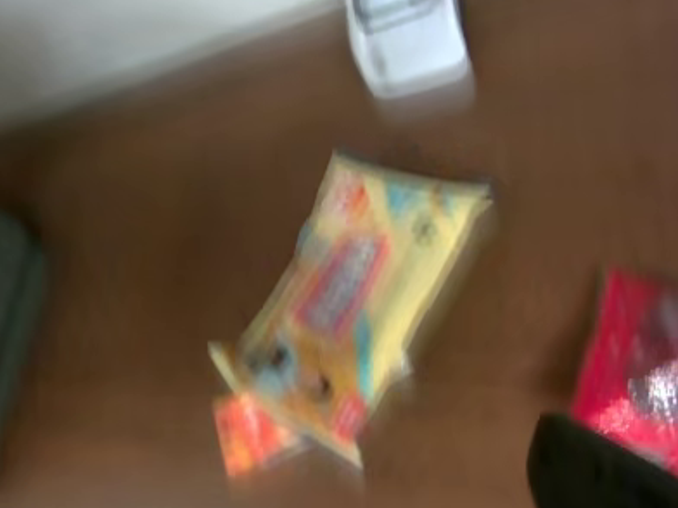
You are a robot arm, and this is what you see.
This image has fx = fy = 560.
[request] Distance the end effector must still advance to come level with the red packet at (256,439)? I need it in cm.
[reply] 25.6 cm
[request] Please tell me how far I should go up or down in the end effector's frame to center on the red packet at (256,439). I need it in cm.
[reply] 25.6 cm down
